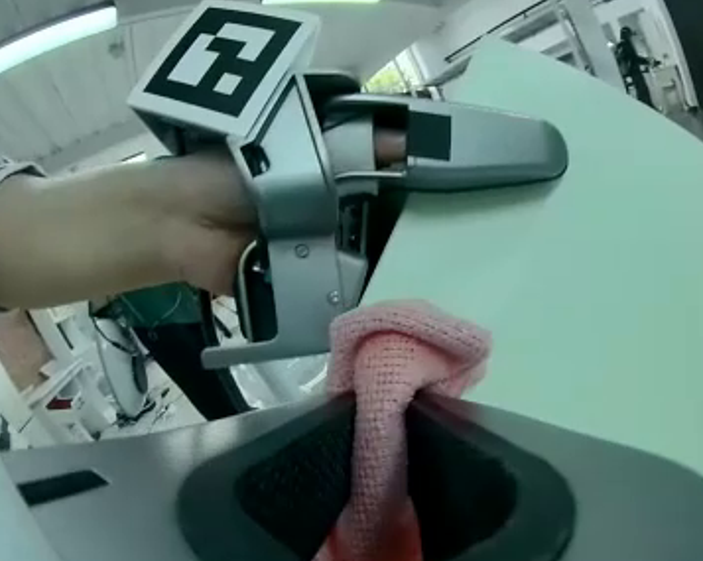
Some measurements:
How far does the cloth at column 392, row 400 lie from the point of view of this shot? Answer: 9.9 centimeters
How far into the scene is the spot at column 477, row 434, counting from the camera? Answer: 7.4 centimeters
Give me the range from the camera to the spot at column 388, row 502. Answer: 9.7 centimeters
Tell me which of the spot at column 379, row 16 and the spot at column 211, row 443 sits nearer to the lens. Answer: the spot at column 211, row 443
Is the spot at column 117, row 130 or the spot at column 402, row 424 the nearer one? Answer: the spot at column 402, row 424
Estimate how far from the lens the spot at column 440, row 0 is. Answer: 260.0 centimeters
